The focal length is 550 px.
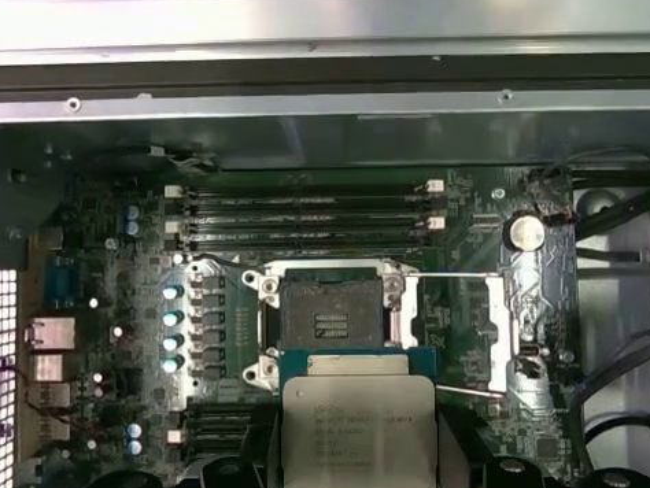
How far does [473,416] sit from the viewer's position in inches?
5.76

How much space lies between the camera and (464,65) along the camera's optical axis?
0.557ft

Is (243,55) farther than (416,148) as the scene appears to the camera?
Yes

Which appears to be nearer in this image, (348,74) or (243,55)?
(348,74)

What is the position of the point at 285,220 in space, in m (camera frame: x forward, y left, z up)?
(0.318, 0.023, 0.014)

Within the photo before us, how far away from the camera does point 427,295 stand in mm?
317

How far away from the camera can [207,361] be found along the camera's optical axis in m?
0.312

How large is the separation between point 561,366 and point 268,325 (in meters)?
0.170

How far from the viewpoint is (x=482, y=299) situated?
316mm

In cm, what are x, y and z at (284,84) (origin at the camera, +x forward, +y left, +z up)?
(17.1, 1.3, 5.1)

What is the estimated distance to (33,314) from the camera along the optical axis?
0.297 metres

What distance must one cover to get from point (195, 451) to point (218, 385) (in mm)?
38

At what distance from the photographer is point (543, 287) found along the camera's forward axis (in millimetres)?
316

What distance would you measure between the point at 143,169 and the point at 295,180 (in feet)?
0.290

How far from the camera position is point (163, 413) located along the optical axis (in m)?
0.317

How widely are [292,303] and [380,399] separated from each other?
0.536 ft

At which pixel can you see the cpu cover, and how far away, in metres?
[494,322], 0.316 metres

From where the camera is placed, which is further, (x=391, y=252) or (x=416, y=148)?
(x=391, y=252)
